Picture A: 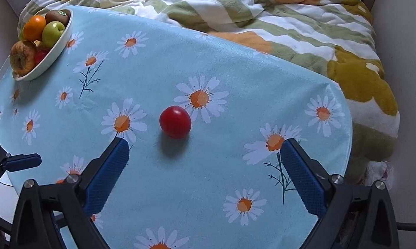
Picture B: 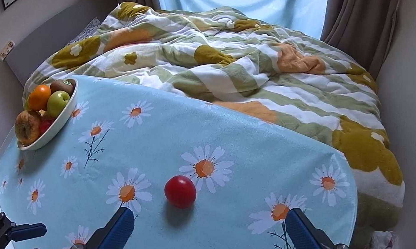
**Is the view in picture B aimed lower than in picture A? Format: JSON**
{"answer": "no"}

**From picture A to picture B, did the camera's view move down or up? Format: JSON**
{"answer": "up"}

